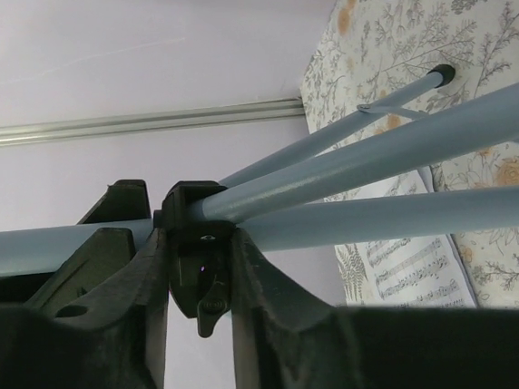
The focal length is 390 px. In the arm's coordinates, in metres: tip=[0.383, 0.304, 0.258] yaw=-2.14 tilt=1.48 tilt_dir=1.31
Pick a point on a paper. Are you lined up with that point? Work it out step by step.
Paper: pixel (416, 273)
Going straight down, the gripper lands at: (202, 237)
Offset right in the picture ≈ -0.018 m (as if seen from straight overhead; perspective puts the point's pixel right of the landing spot)
Offset up in the picture ≈ -0.310 m
Picture right, in the arm's axes = (cos(yaw), sin(yaw)) = (cos(-2.14), sin(-2.14)) = (-0.539, -0.842)
Picture up, in the arm's axes = (-sin(yaw), cos(yaw)) = (0.842, -0.539)
Move = offset right · picture right + offset up · picture up = -0.018 · (-0.539, -0.842) + (-0.310) · (0.842, -0.539) = (-0.251, 0.182) m
Target = tip + move = (0.383, 0.304) + (-0.251, 0.182) = (0.132, 0.486) m
Distance to move = √((-0.251)² + 0.182²) = 0.310 m
Lined up (within 0.02 m)? 0.310 ≥ 0.02, so no
